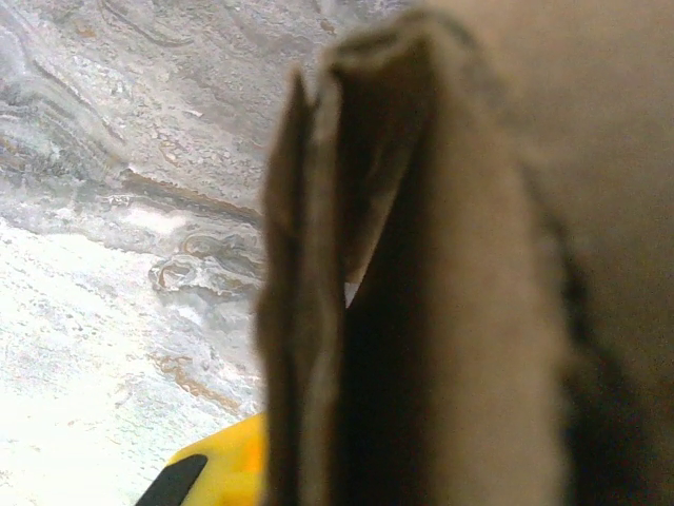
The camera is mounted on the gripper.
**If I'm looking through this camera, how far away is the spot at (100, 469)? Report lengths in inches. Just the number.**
11.2

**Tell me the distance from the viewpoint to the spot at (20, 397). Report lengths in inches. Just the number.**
10.4

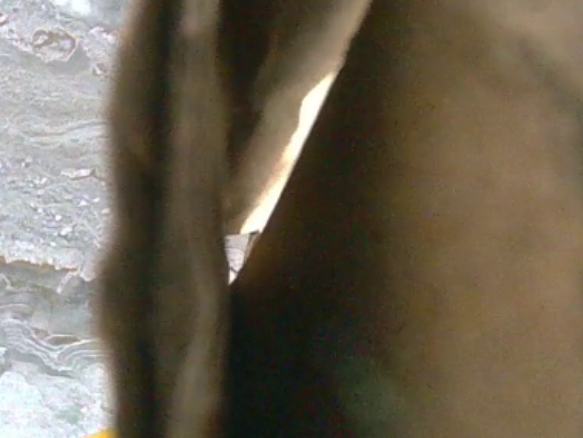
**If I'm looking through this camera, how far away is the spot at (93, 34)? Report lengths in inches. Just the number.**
11.7

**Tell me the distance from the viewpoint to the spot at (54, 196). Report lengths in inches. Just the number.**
11.5

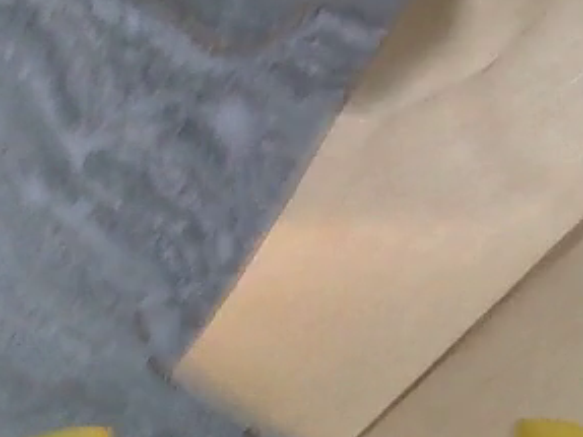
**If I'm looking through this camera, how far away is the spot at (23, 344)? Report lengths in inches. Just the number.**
9.2

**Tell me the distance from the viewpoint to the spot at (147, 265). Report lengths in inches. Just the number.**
10.0

